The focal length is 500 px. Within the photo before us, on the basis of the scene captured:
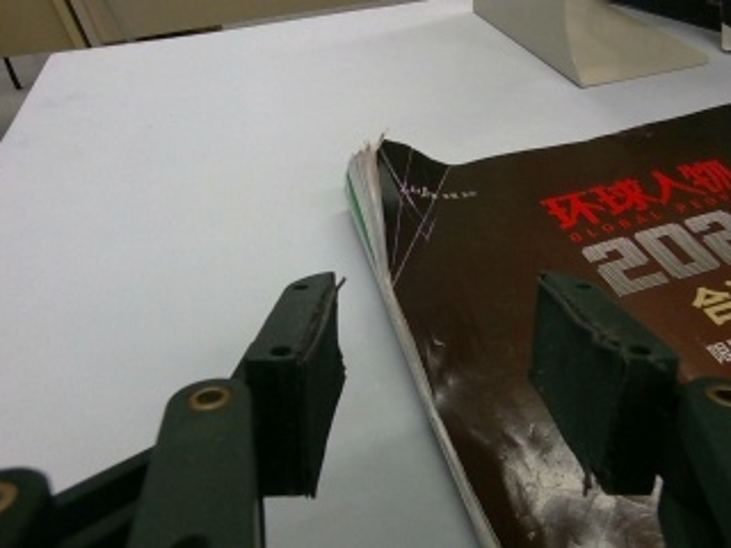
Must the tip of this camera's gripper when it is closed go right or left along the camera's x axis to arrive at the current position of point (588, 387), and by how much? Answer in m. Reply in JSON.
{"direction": "right", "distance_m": 0.018}

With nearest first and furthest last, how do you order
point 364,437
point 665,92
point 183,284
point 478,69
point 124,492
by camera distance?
1. point 124,492
2. point 364,437
3. point 183,284
4. point 665,92
5. point 478,69

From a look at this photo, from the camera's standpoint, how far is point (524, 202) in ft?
0.58

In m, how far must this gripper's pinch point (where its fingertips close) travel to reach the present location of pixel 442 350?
0.02

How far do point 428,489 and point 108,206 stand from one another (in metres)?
0.17

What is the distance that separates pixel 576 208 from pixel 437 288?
2.61 inches

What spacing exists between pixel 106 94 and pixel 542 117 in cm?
24.1

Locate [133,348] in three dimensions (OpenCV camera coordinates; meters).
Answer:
(-0.070, 0.023, 0.155)

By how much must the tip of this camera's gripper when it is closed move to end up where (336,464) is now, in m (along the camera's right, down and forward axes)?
(-0.024, 0.039, 0.010)

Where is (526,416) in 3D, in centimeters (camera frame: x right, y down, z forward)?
(4.0, 3.5, 12.0)

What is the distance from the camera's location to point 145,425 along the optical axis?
13.6cm

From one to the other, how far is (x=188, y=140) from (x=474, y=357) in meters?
0.18

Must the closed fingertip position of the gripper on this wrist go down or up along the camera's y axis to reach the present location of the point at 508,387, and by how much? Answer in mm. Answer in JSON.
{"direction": "down", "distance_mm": 22}

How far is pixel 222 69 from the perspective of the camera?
302mm

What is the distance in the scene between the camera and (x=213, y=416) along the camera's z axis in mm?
65

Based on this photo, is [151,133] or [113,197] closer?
[113,197]

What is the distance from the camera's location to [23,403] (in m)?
0.14

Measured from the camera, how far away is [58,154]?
0.25 meters

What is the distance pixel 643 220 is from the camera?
0.17 m

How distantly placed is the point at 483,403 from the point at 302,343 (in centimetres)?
6.6

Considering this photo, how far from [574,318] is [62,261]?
182mm

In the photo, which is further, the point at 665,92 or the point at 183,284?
the point at 665,92

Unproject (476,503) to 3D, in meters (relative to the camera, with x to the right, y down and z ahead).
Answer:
(0.024, 0.050, 0.105)

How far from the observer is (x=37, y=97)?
0.30 metres

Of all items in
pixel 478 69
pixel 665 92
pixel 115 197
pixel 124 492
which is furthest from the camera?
pixel 478 69

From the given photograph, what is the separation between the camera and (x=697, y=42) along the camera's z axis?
11.00 inches

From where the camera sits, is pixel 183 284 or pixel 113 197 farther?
pixel 113 197
